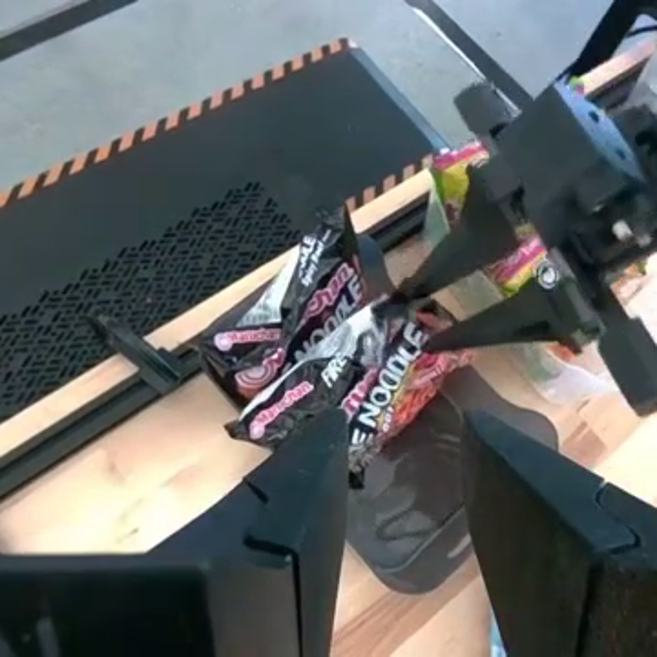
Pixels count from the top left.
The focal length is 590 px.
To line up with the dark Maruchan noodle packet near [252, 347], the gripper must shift left.
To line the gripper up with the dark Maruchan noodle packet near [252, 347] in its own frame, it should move 66 millimetres to the left and 69 millimetres down.
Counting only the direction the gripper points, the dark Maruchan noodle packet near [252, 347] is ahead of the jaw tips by 221 millimetres.
